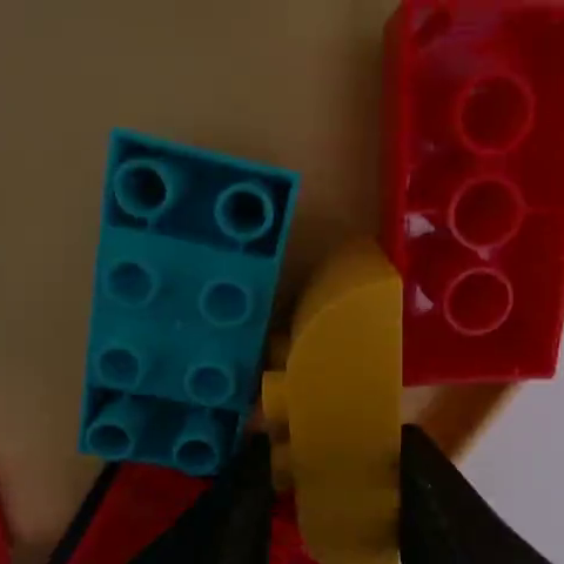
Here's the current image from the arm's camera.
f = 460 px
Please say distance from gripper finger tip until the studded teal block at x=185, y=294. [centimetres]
4 centimetres
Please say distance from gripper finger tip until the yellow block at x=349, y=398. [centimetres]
2 centimetres
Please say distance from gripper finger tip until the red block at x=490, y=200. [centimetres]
6 centimetres
